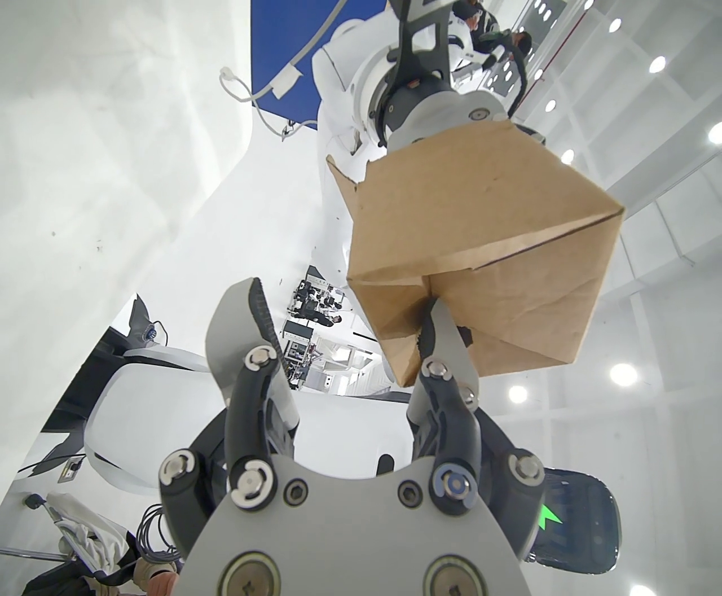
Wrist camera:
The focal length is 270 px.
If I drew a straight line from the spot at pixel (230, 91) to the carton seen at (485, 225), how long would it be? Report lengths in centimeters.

47.4 centimeters

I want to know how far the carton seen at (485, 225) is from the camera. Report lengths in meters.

0.082 meters

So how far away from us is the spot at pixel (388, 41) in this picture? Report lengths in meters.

0.207 meters

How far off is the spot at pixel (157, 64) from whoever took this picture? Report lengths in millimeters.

253 millimeters

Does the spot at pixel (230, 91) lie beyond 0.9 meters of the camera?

no

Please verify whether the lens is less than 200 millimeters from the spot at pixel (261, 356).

yes

